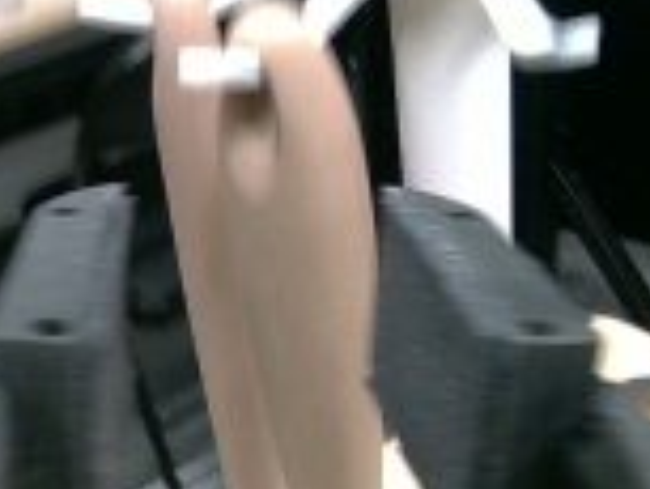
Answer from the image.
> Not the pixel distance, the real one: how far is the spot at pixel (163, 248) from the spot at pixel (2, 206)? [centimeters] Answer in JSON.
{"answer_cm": 56.7}
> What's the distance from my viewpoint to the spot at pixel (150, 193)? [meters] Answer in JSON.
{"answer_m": 1.367}
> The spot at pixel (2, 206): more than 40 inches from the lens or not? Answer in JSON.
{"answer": true}
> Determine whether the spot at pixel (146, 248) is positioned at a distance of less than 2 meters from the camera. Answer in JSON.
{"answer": true}
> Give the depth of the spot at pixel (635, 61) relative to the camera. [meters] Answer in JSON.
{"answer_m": 1.485}
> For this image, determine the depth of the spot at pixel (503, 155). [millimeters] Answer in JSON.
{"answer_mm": 165}
